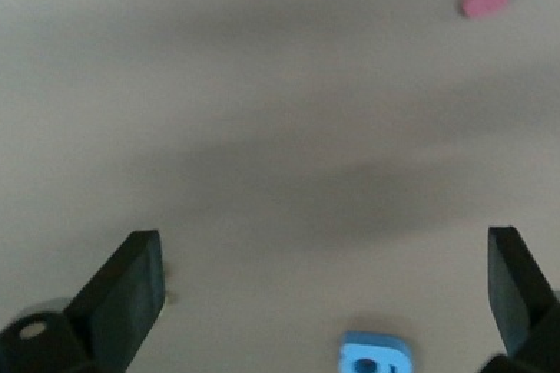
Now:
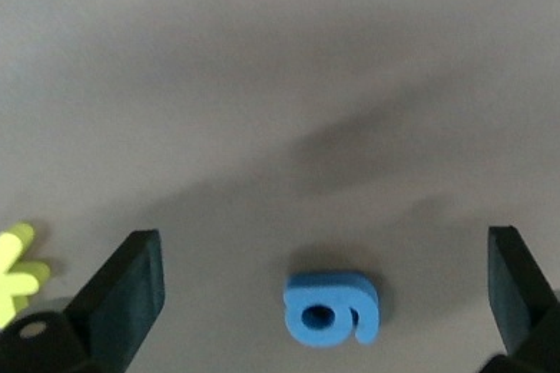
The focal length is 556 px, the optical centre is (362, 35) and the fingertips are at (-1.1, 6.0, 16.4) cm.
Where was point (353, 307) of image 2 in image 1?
[393, 363]
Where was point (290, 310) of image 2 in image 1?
[343, 360]
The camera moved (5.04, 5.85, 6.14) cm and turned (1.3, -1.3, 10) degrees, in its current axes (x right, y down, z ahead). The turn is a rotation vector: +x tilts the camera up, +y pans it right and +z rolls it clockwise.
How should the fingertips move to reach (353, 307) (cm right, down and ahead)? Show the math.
Same point in image 1: (393, 363)
Lens distortion: small
Without the rotation = (393, 363) rotated by (-1.3, 1.3, -10) degrees = (465, 369)
Parallax in x = 465 - 353 = 112 px
Pixels from centre = 465 - 362 = 103 px
Depth = (focal length * move right - pixels from centre * move ahead) / parallax = (556 * 5.04 - 103 * 6.14) / 112 = (2802.24 - 632.42) / 112 = 2169.82 / 112 = 19.4 cm
Right of the camera = (x - centre x) * depth / focal length = (353 - 362) * 19.4 / 556 = -0.3 cm
Down from the camera = (y - centre y) * depth / focal length = (307 - 35) * 19.4 / 556 = 9.5 cm
From the fingertips = (right, down, depth) - fingertips = (-0.3, 9.5, 19.4) - (-1.1, 6.0, 16.4) = (0.8, 3.5, 3.0) cm
Would the fingertips close on that exact spot? no
